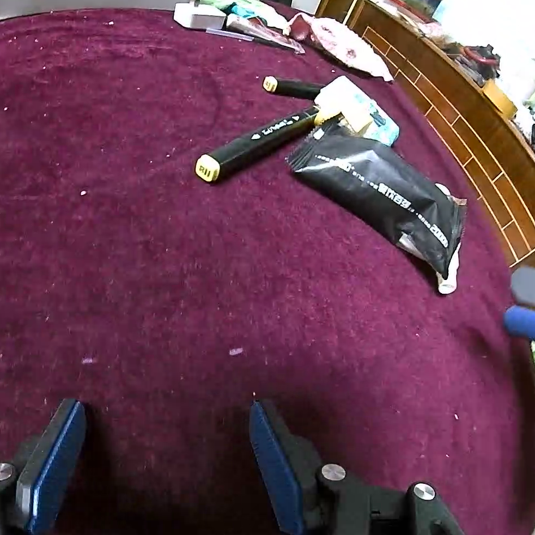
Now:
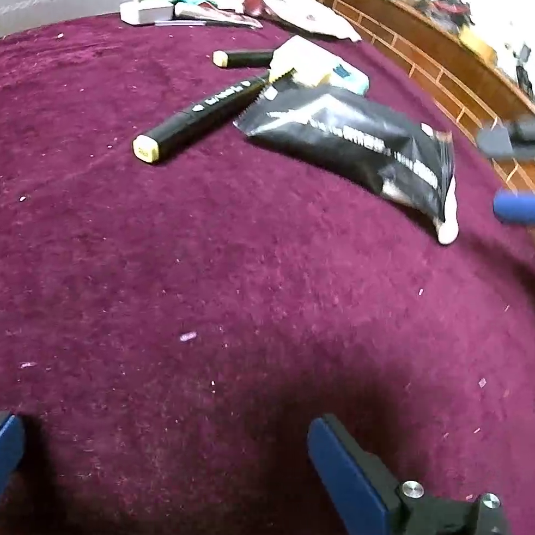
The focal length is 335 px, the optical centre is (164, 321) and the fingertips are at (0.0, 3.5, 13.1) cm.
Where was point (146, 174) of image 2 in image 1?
[204, 192]
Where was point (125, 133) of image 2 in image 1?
[182, 144]
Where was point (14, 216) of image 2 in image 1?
[74, 209]
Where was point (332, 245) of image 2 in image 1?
[354, 285]
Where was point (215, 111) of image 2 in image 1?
[269, 141]
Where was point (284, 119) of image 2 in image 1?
[329, 164]
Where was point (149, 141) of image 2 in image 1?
[212, 161]
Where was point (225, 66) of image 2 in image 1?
[273, 91]
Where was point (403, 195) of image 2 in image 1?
[416, 248]
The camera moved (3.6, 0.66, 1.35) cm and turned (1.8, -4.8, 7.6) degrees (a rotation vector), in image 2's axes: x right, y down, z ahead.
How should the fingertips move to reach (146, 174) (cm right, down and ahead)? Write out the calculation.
Same point in image 1: (204, 192)
Lens distortion: small
With the camera's turn undone = (204, 192) rotated by (-1.8, 4.8, -7.6) degrees = (215, 197)
Disparity in x = 215 - 146 = 69 px
Pixels from centre = 215 - 164 = 51 px
Depth = (focal length * move right - pixels from centre * move ahead) / disparity = (335 * 3.6 - 51 * 1.35) / 69 = (1206 - 68.85) / 69 = 1137.15 / 69 = 16.5 cm
Right of the camera ≈ -0.9 cm
Down from the camera ≈ -7.8 cm
Offset = (right, down, depth) - fingertips = (-0.9, -7.8, 16.5) - (0.0, 3.5, 13.1) = (-0.9, -11.3, 3.4) cm
Between the fingers? no
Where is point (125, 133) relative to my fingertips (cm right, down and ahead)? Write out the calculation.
Same point in image 1: (182, 144)
Lens distortion: too large to triangulate
Estimated depth ≈ 17.2 cm
Right of the camera ≈ -2.3 cm
Down from the camera ≈ -11.0 cm
Offset = (right, down, depth) - fingertips = (-2.3, -11.0, 17.2) - (0.0, 3.5, 13.1) = (-2.3, -14.5, 4.1) cm
Between the fingers? no
